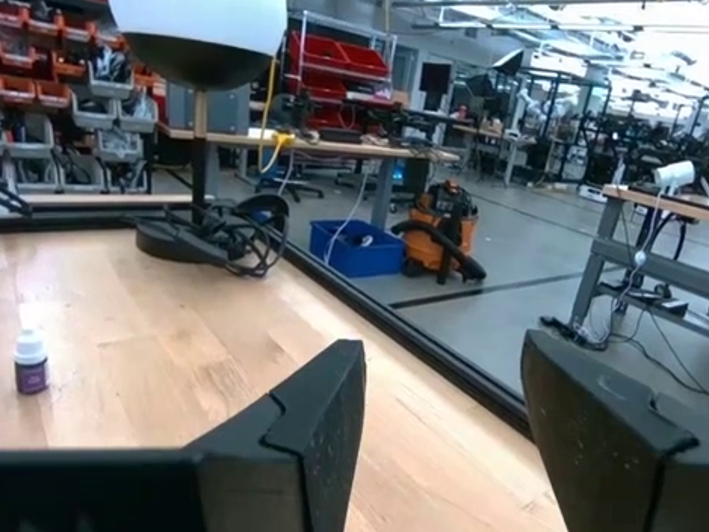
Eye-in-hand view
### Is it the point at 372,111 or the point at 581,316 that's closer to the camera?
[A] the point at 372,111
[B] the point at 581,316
B

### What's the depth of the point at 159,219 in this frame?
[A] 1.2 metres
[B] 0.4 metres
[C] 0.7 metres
C

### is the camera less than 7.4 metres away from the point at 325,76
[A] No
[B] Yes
B

